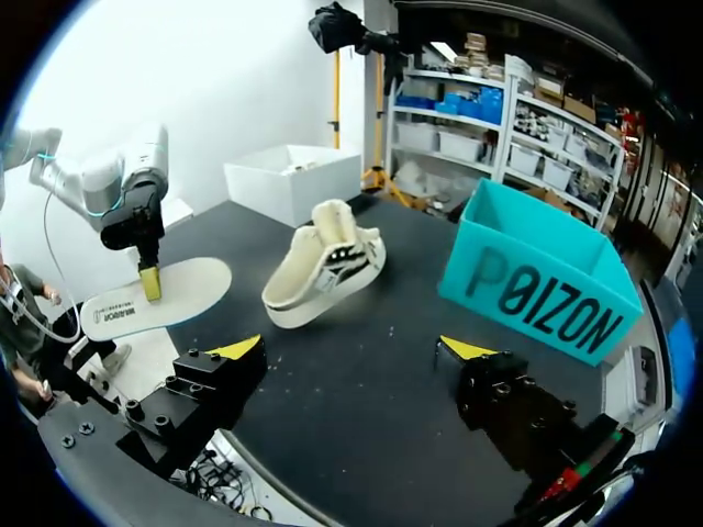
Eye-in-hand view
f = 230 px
The point at [443, 393] from the point at [352, 244], distance? Use millimetres. -> approx. 262mm
Depth comparison between the point at [484, 123] and the point at [352, 244]: which is farther? -> the point at [484, 123]
From the camera's point of view, is the point at [224, 273] or the point at [414, 413] farther away? -> the point at [224, 273]
Any idea how far the point at [414, 413] is from the point at [444, 417]? Use millimetres. -> approx. 40mm
How far apart, point to point, are the point at [224, 273] and the point at [409, 416]? Use millimetres. -> approx. 305mm
Report the depth value at the point at [409, 416]. Use millimetres. -> approx. 234mm
